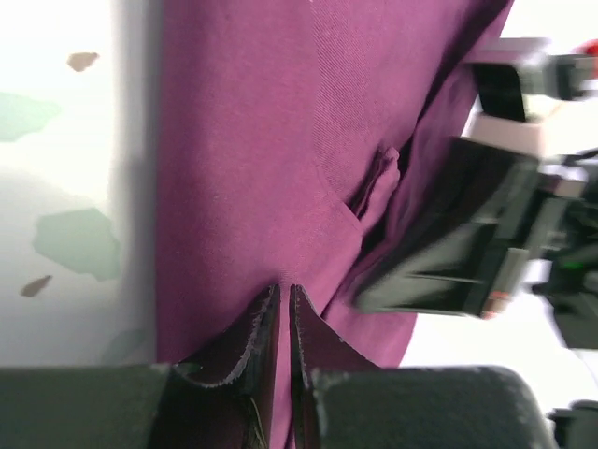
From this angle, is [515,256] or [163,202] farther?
[515,256]

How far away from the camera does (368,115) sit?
17.1 cm

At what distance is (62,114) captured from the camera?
0.06 meters

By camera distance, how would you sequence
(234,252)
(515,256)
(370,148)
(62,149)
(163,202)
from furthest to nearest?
(515,256)
(370,148)
(234,252)
(163,202)
(62,149)

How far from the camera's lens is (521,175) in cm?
19.7

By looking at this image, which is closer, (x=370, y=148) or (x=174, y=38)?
(x=174, y=38)

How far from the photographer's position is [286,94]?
109 millimetres

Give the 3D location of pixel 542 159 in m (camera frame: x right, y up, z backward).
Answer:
(0.132, 0.038, -0.200)

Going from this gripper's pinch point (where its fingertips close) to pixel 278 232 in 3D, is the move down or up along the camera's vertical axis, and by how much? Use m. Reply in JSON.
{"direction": "up", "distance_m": 0.023}

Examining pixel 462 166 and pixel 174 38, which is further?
pixel 462 166

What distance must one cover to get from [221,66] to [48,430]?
7.4cm

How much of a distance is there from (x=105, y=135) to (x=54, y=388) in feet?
0.16

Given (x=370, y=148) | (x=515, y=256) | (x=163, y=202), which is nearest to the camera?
(x=163, y=202)

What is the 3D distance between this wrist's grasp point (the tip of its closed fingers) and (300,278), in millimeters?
16

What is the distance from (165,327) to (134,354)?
0.40 inches

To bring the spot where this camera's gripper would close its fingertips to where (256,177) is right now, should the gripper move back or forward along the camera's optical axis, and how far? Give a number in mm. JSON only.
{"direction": "back", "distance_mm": 39}

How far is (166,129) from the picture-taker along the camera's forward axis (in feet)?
0.26

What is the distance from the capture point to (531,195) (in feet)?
0.68

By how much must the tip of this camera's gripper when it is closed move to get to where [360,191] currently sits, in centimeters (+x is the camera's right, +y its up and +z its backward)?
(3.8, 4.4, -5.1)

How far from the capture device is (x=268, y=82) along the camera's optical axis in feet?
0.32

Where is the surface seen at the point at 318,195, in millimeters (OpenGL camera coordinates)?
(6, 14, -154)

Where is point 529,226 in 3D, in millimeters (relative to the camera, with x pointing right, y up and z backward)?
(130, 0, -210)

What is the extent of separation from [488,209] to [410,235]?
0.144ft

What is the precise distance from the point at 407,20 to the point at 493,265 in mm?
143

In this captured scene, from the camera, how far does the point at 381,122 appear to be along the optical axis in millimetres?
188

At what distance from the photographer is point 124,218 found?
3.10 inches

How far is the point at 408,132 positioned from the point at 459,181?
4.6 centimetres
